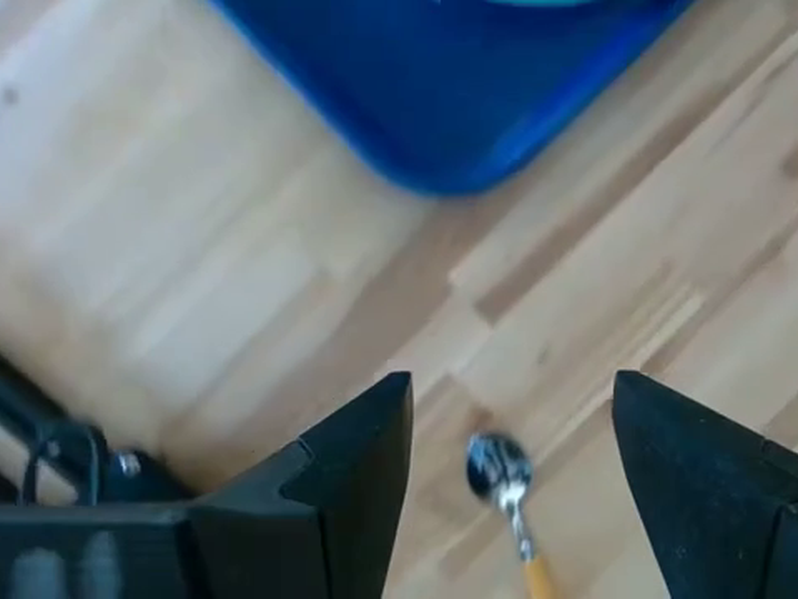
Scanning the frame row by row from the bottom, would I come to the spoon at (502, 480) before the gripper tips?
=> yes
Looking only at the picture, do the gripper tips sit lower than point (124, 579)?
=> no
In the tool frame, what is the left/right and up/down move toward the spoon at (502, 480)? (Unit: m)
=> right 0.011, then down 0.178
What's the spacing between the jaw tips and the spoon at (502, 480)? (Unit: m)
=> 0.270
